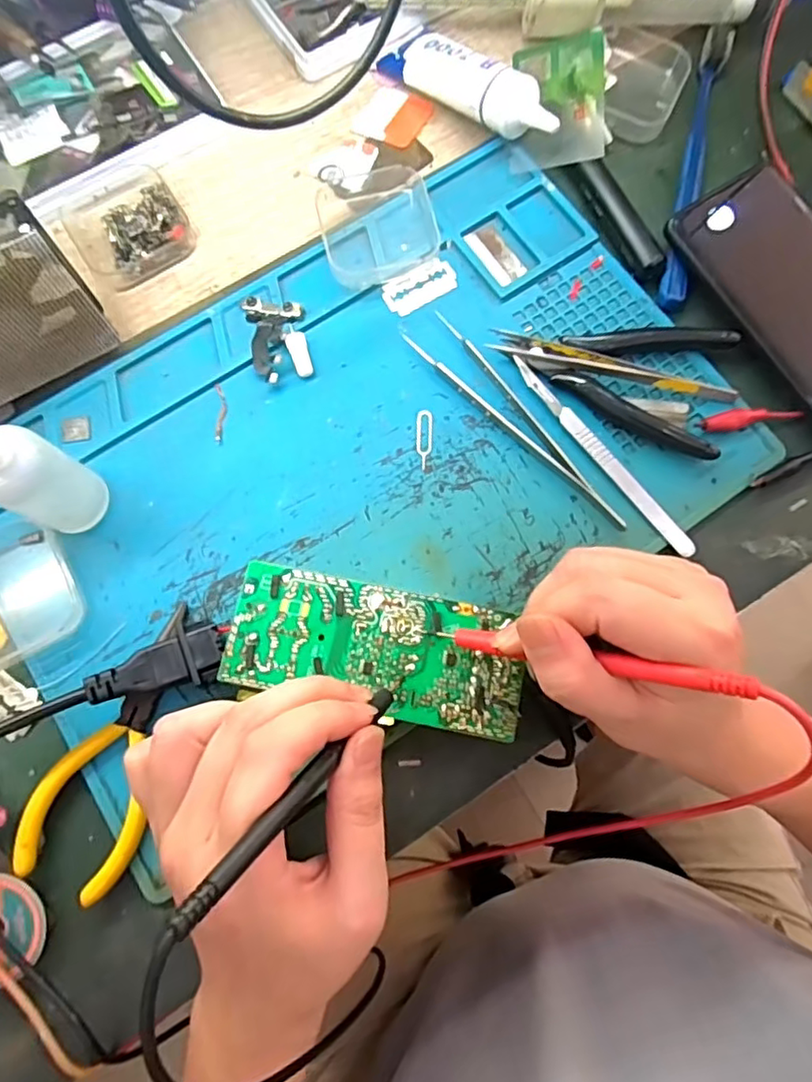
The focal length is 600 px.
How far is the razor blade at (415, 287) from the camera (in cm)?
33.9
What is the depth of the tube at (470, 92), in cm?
35.3
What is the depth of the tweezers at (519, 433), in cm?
31.6
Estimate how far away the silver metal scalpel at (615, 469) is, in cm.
31.2
